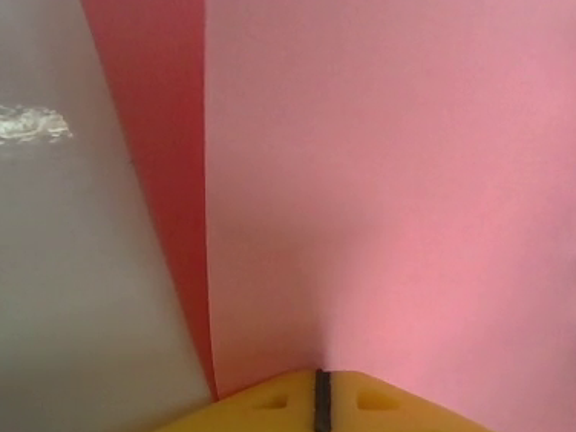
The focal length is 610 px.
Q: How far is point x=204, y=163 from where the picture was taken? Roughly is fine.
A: 8 centimetres.
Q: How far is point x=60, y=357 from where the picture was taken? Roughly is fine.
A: 7 centimetres.
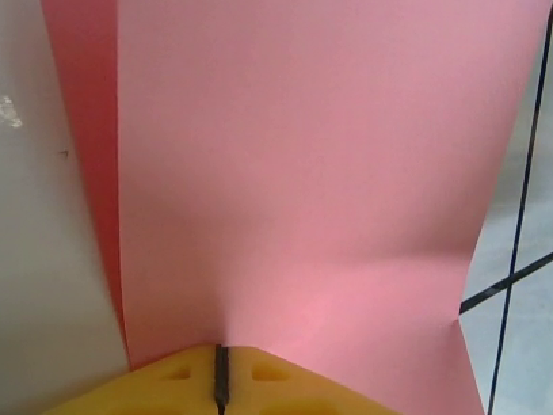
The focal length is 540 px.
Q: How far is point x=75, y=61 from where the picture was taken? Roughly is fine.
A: 6 centimetres.
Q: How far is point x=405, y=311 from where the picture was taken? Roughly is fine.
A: 14 centimetres.
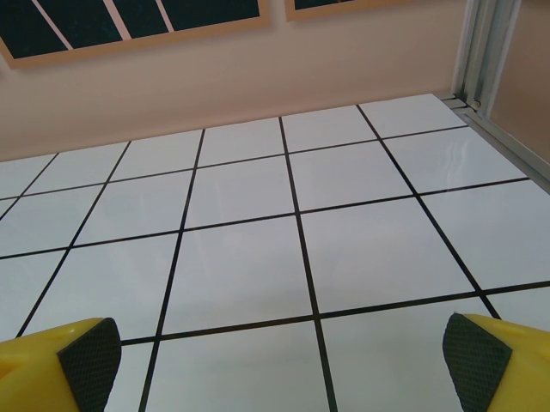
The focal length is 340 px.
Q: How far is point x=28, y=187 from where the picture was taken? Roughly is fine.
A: 39 centimetres.
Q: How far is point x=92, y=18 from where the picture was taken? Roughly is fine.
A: 39 centimetres.
